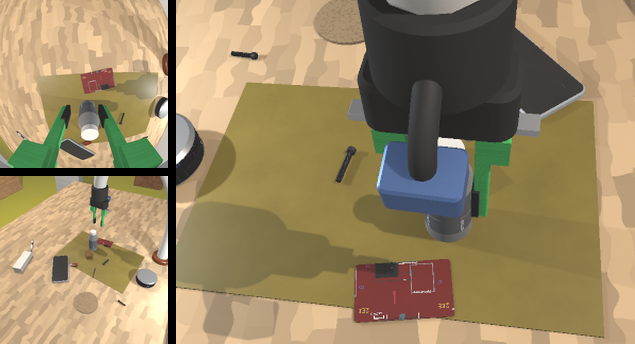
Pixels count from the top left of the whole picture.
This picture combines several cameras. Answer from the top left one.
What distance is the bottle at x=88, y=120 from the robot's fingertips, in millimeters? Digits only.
47
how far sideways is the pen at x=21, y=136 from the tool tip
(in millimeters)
left by 284
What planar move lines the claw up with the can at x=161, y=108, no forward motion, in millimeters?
right by 282, then down by 72
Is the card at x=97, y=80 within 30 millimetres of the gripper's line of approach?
Nope
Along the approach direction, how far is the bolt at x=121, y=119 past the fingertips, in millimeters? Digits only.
111
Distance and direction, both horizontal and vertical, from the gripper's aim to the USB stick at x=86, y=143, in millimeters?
right by 8, then down by 207
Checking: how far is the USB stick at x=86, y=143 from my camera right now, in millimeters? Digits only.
255
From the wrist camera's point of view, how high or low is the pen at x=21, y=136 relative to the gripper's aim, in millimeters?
down by 229
